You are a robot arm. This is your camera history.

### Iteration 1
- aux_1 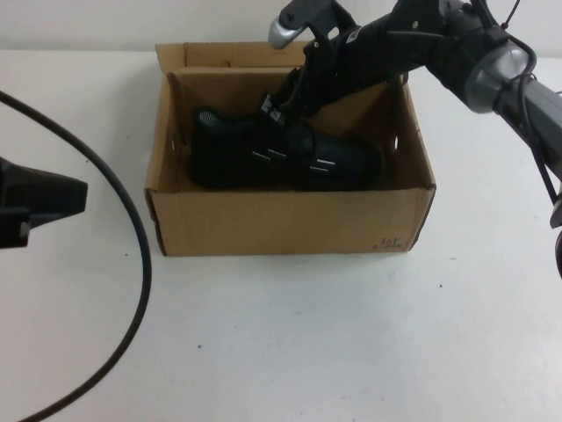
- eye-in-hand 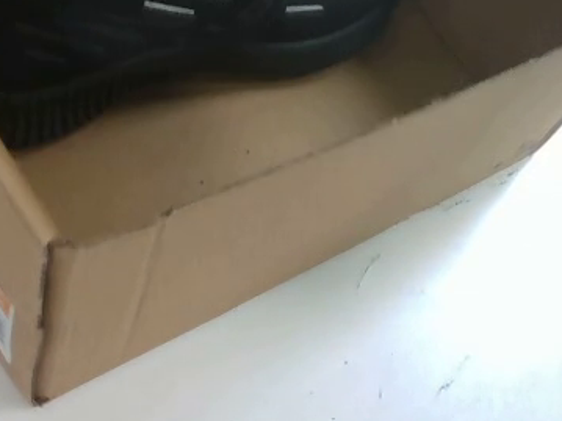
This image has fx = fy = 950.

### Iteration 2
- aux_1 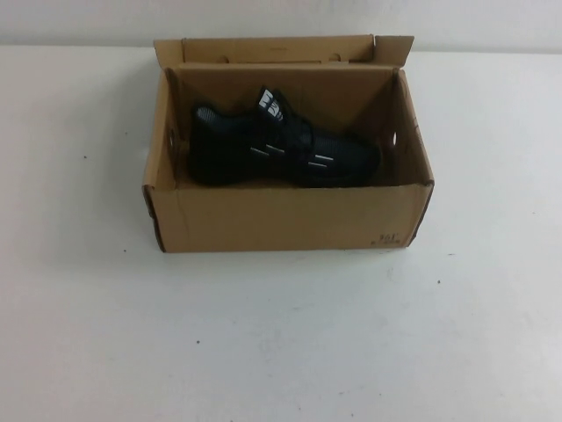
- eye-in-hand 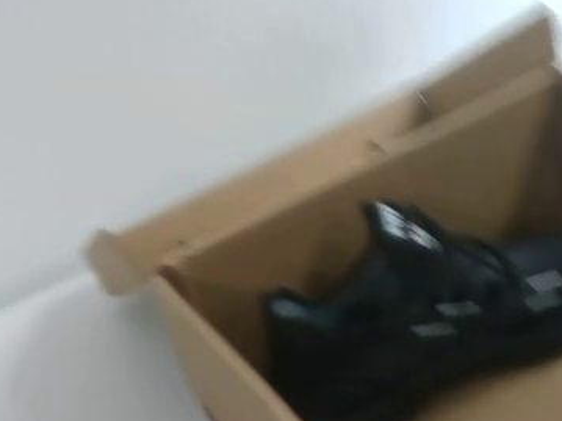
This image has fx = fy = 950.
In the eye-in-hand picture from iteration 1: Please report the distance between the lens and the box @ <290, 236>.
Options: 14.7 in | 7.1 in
14.7 in
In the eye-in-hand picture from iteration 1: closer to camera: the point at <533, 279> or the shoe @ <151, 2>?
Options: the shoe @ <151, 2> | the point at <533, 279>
the shoe @ <151, 2>
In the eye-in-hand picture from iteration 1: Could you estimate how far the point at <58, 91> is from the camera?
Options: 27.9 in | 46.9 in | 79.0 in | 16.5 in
16.5 in
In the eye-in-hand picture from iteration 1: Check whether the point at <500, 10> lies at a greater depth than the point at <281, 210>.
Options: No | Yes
Yes
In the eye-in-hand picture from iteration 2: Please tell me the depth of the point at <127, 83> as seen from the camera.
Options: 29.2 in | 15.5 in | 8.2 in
29.2 in
